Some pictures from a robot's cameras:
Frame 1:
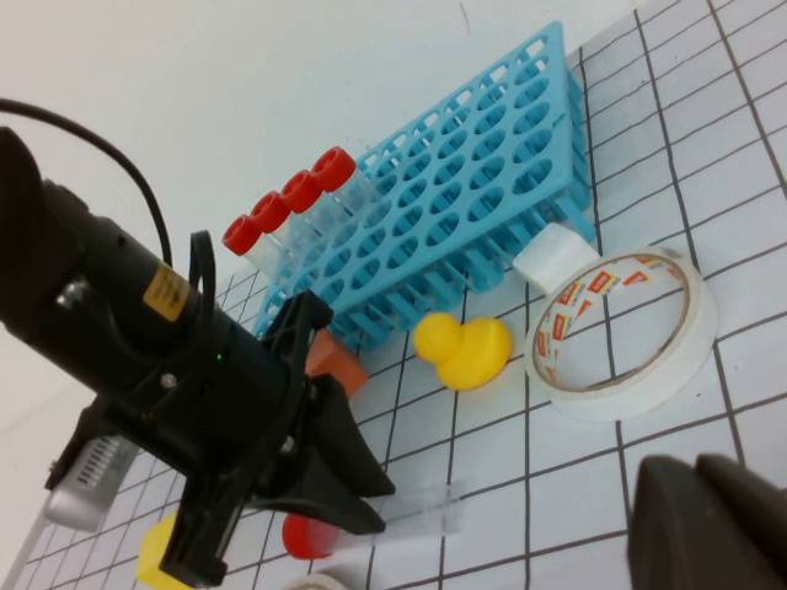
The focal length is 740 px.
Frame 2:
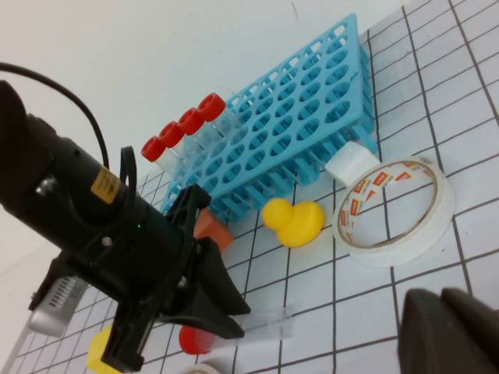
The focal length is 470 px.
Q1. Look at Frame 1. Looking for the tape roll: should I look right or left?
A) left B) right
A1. B

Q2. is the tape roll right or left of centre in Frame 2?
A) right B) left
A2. A

